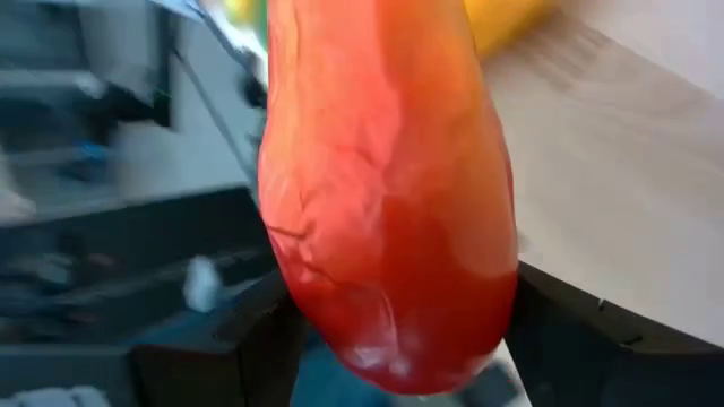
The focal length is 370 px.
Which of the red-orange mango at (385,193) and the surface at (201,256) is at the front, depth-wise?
The red-orange mango at (385,193)
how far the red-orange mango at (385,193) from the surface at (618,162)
Approximately 135 mm
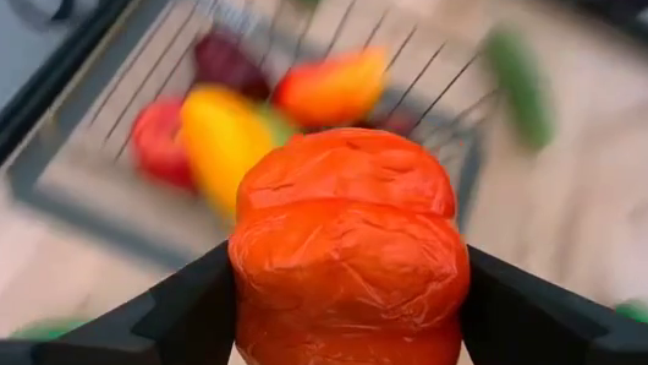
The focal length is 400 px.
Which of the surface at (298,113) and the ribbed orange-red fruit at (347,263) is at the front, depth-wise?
The ribbed orange-red fruit at (347,263)
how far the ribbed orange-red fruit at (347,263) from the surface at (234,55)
Approximately 324 mm
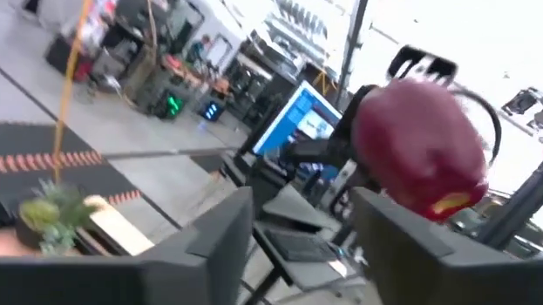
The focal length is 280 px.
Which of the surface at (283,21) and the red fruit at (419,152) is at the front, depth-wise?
The red fruit at (419,152)
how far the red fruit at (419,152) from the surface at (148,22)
Approximately 4874 mm
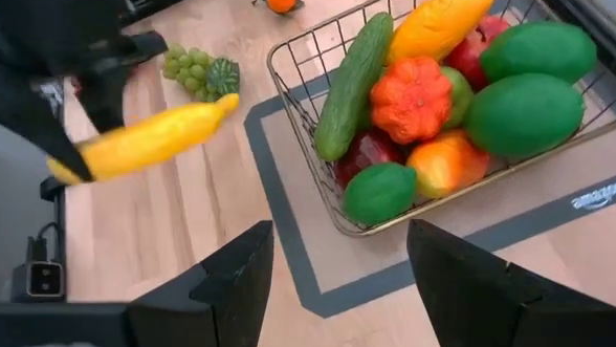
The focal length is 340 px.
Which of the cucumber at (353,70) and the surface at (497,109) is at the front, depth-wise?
The surface at (497,109)
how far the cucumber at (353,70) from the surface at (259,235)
Approximately 275 mm
